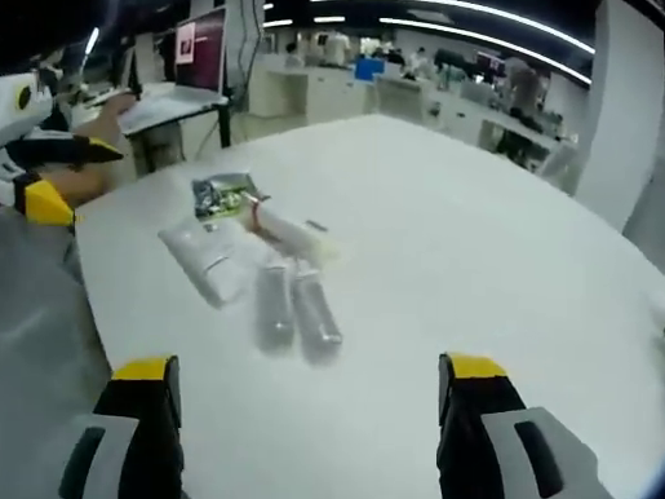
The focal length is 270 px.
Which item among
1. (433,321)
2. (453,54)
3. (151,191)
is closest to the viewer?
(433,321)

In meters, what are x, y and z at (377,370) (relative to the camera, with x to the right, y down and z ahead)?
(0.046, 0.118, 0.247)

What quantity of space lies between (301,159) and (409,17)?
5513 millimetres

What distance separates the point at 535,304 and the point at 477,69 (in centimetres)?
523.6

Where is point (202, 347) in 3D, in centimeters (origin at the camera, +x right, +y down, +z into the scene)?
(-12.9, 10.0, 24.1)

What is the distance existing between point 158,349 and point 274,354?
0.123 m

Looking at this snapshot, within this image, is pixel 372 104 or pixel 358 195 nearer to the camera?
pixel 358 195

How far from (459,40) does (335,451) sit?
5779mm

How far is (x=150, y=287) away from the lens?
0.285 metres

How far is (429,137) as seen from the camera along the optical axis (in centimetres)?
90.5

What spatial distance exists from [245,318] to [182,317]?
7.3cm

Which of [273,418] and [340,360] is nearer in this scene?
[273,418]

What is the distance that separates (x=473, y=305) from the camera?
31.9cm

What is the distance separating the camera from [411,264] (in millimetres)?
370

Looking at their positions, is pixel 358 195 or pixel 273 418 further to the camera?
pixel 358 195

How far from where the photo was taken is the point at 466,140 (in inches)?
78.10

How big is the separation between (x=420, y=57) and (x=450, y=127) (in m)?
3.527

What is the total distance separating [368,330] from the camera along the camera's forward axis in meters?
0.283

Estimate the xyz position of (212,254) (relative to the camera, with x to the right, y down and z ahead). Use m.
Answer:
(-0.141, 0.006, 0.301)

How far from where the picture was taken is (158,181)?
489mm

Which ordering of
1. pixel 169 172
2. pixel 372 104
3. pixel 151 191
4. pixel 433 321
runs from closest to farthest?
pixel 433 321, pixel 151 191, pixel 169 172, pixel 372 104

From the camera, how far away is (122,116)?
19.60 inches

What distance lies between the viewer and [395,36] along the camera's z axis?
13.341ft
